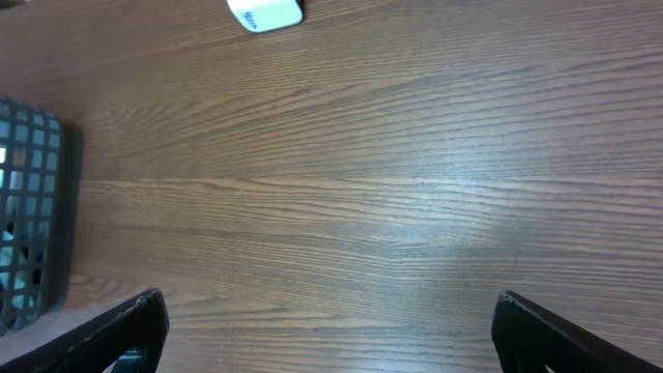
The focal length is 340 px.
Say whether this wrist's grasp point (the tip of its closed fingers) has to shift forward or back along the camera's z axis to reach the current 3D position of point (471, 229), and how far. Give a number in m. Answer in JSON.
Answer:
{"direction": "forward", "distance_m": 0.266}

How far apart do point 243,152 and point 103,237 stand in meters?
0.30

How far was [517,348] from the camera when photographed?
3.27 inches

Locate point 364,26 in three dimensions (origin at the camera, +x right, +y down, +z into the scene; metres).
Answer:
(0.046, -0.203, 0.429)

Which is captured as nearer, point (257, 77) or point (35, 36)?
point (257, 77)

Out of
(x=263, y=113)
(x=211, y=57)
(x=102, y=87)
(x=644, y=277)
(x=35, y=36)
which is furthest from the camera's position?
(x=35, y=36)

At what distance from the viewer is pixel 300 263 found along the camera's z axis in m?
0.42

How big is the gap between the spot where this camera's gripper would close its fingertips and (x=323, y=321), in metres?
0.34

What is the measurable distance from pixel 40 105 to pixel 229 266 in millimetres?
534

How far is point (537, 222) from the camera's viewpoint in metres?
0.34

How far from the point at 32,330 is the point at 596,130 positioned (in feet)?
2.90

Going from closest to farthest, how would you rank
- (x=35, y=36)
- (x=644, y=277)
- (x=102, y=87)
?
(x=644, y=277)
(x=102, y=87)
(x=35, y=36)

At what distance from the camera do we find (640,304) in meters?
0.30

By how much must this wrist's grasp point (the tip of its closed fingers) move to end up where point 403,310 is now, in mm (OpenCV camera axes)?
(84, 106, 281)

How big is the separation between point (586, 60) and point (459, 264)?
0.25 meters

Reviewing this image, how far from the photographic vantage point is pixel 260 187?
0.46 metres

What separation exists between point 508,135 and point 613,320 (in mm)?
200

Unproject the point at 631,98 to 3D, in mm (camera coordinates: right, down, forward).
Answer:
(294, -84, 324)

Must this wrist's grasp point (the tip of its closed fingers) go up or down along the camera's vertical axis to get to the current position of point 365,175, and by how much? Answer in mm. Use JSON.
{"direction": "up", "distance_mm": 46}

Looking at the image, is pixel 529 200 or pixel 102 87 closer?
pixel 529 200

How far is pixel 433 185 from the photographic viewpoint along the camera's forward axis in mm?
379

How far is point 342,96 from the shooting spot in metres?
0.43

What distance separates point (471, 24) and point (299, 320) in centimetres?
40.7

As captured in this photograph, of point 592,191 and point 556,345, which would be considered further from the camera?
point 592,191

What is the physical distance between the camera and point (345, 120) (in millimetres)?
424

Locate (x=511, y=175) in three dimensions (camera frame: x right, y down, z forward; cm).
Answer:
(19.3, -1.0, 35.3)

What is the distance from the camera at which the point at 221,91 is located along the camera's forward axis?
49.6cm
